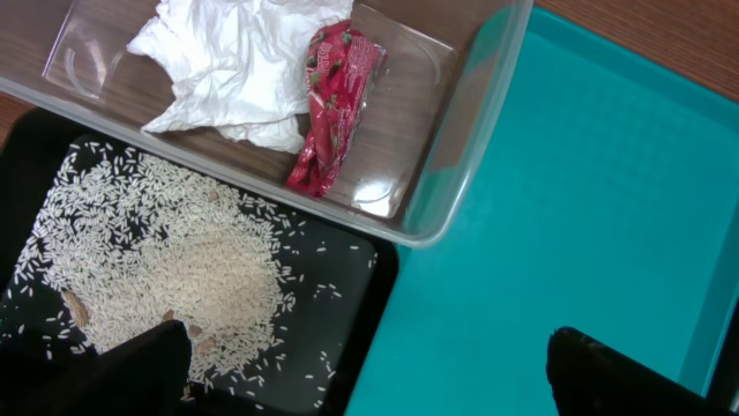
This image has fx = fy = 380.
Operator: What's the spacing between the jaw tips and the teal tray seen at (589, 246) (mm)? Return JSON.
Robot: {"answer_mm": 300}
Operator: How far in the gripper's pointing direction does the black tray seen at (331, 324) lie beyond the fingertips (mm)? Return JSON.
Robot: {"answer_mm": 157}
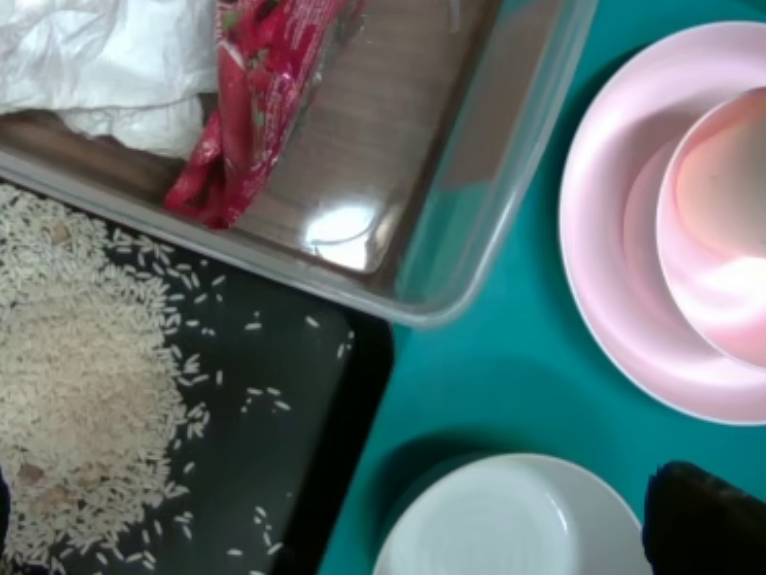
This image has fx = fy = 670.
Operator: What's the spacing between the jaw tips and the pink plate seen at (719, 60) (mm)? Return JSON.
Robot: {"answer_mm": 323}
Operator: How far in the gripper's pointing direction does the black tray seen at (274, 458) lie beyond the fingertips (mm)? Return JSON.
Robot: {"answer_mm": 158}
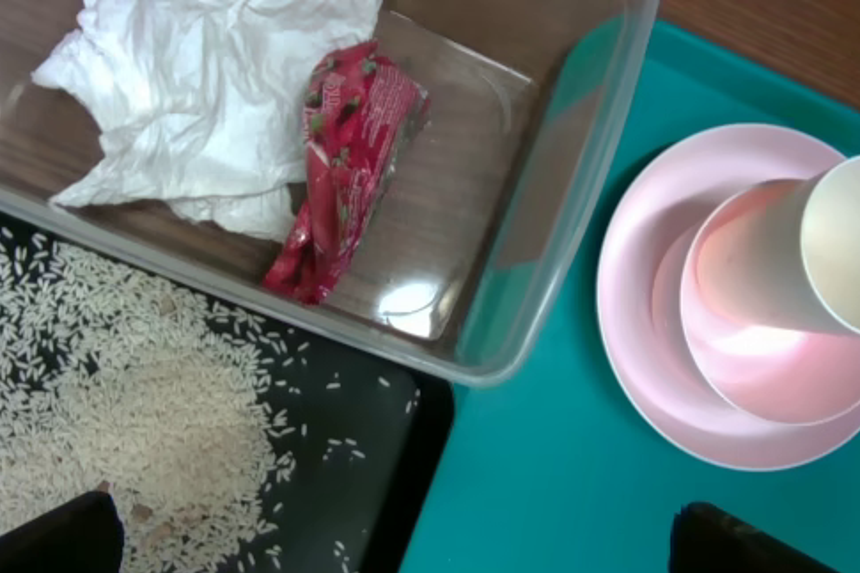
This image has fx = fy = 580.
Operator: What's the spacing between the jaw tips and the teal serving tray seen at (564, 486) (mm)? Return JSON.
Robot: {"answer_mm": 245}
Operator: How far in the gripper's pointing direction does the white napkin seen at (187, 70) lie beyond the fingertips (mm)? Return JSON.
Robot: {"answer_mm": 212}
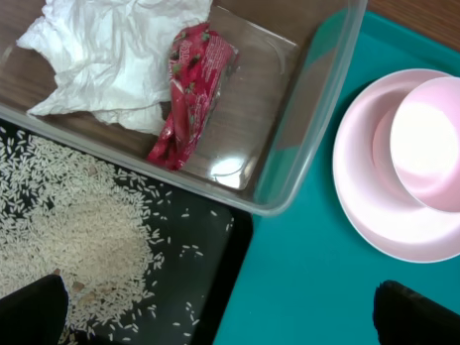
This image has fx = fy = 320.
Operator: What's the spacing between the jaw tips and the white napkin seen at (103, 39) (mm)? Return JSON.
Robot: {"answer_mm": 241}
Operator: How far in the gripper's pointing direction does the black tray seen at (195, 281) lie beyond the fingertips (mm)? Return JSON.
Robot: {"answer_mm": 158}
